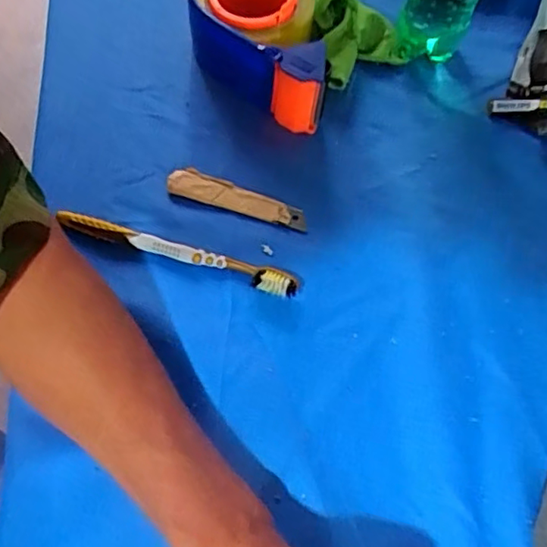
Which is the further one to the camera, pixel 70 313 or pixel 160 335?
pixel 160 335

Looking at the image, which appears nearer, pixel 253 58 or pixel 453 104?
pixel 253 58

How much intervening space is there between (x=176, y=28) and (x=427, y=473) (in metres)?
0.423

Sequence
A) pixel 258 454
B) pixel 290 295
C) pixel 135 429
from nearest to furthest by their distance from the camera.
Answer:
pixel 135 429 → pixel 258 454 → pixel 290 295

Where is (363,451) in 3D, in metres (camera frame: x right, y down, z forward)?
(0.055, 0.111, 0.373)

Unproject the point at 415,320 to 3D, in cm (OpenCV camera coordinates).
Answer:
(9.7, 3.2, 41.3)

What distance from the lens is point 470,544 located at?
352 mm

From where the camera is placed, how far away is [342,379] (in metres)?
0.395

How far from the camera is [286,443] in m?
0.368

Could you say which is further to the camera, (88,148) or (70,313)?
(88,148)

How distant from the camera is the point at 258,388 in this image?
1.258 ft

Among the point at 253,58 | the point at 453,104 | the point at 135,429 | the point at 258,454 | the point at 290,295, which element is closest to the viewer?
the point at 135,429

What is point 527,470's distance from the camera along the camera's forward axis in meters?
0.372

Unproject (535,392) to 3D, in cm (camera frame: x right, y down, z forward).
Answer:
(17.1, 7.8, 40.0)

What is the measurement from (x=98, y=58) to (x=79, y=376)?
0.319 m

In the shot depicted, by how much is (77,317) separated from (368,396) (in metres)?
0.191

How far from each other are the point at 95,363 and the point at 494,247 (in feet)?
0.973

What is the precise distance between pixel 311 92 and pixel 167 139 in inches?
4.79

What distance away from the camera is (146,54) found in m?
0.518

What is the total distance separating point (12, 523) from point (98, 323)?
0.128m

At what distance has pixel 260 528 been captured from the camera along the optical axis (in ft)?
0.995

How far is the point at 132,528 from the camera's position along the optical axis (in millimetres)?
342

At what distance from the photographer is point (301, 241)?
442 mm
